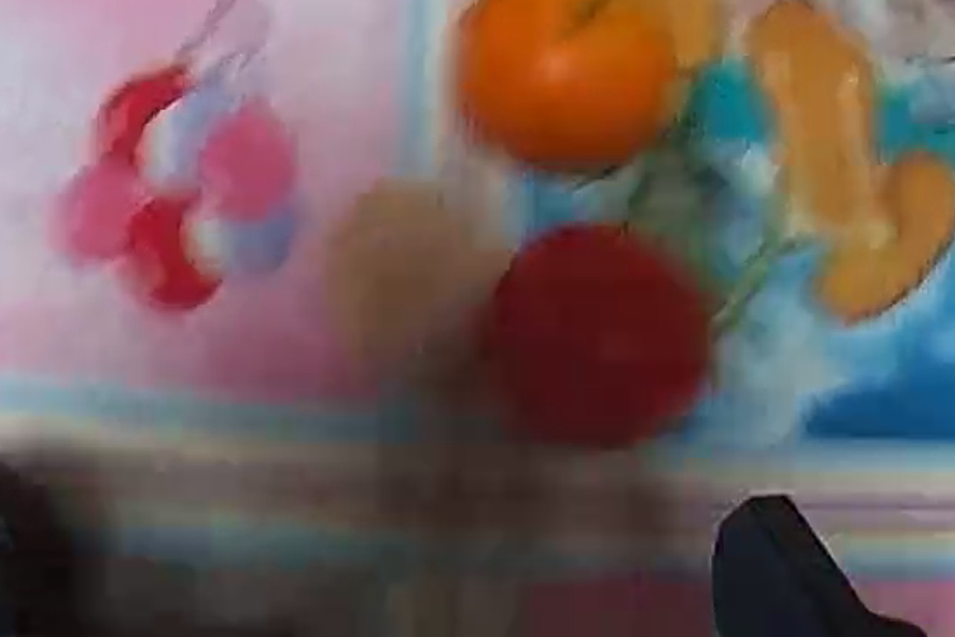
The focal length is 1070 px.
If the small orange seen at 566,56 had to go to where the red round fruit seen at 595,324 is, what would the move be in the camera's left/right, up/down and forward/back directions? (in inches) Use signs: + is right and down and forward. 0.0, 1.5, -0.7
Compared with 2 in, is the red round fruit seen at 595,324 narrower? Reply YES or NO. YES
